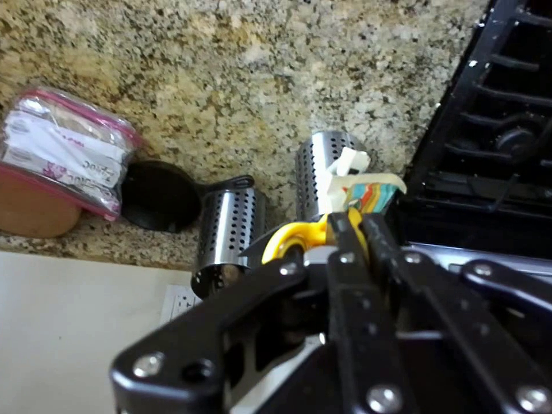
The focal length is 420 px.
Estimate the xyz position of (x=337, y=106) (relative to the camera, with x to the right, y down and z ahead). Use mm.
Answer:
(93, -154, 642)

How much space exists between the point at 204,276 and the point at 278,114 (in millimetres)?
275

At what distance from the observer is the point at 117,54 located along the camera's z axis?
0.590m

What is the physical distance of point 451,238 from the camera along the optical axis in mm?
736

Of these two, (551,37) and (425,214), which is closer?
(551,37)

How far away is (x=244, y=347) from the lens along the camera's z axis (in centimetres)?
11.1

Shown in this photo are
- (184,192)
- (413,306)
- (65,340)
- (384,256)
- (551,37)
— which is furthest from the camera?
(184,192)

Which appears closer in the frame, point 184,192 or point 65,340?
point 65,340

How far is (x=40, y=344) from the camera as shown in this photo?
2.082ft

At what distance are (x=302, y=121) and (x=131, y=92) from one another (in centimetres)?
26.0

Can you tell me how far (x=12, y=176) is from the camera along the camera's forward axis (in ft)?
2.019

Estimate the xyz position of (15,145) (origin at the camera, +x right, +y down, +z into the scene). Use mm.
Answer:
(-355, -84, 582)

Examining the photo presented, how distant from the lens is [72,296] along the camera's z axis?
0.696 m

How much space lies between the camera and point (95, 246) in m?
0.750

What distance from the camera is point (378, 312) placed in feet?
0.310

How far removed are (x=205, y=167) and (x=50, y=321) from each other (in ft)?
1.126

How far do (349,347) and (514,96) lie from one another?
0.633 metres

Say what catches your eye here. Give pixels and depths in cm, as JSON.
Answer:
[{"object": "plastic bag", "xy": [63, 147], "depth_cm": 60.7}, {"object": "small black pan", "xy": [158, 195], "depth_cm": 74.0}]
